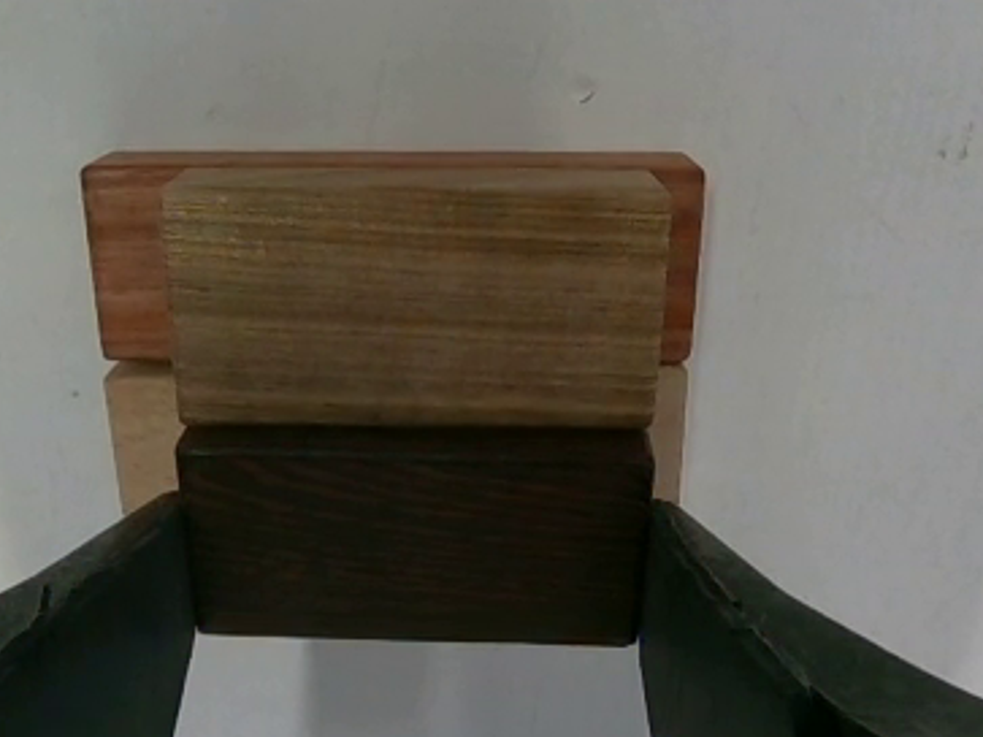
Operator: Suppose the light tan wood block near x=334, y=296 gets flicked horizontally so it leaves the picture as soon as possible. Does it go left or right?
Robot: Left
Operator: A puck slides from the light tan wood block near x=334, y=296 horizontally toward the left border of the image. Will it go over the image's central vertical line?
Robot: No
